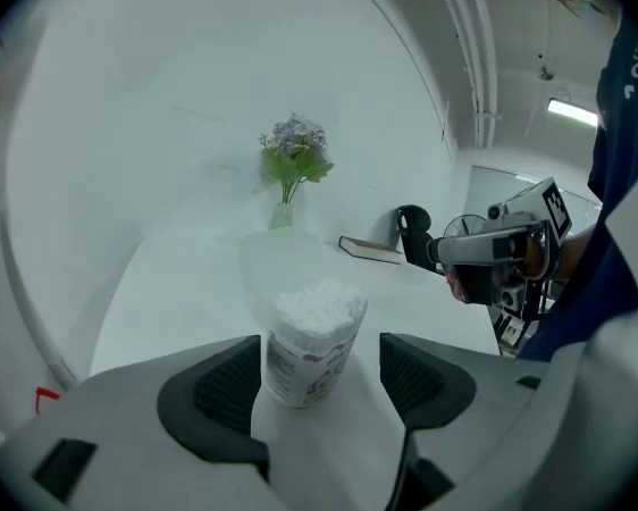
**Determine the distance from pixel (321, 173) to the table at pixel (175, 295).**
Close to 14.9 inches.

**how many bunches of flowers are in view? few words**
Just one bunch

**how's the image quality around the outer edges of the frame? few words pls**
Fisheye-distorted with dark corners

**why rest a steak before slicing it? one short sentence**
Resting helps the meat hold on to its juices when you cut it.

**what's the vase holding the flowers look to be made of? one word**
Glass

